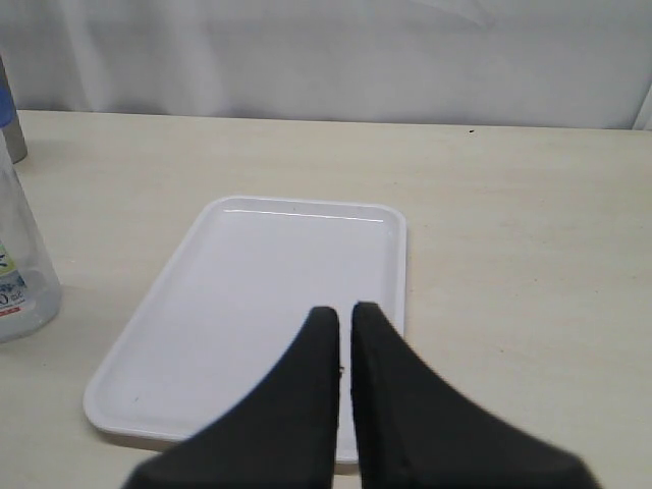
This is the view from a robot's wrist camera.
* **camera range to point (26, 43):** 0.719 m
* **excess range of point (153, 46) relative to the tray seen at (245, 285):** 0.267 m
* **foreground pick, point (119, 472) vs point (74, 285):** point (119, 472)
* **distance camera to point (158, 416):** 0.327 m
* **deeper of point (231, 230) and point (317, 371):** point (231, 230)
